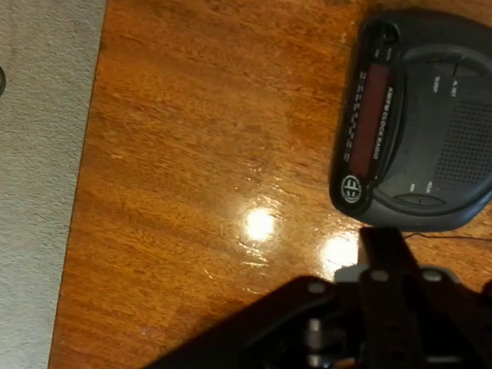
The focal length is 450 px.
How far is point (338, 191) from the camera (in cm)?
31.6
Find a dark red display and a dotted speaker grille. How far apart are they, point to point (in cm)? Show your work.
Dark red display: at (369, 113), depth ≈ 28.6 cm
Dotted speaker grille: at (476, 130), depth ≈ 26.8 cm
Gap across the image ≈ 6.2 cm
Depth gap = 28.6 - 26.8 = 1.8 cm
Distance = √(gap across the image² + depth gap²) = √(6.2² + 1.8²) = 6.5 cm
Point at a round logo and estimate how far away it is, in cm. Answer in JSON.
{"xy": [350, 184], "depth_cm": 30.5}
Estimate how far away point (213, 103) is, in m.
0.32
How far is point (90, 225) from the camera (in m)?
0.36
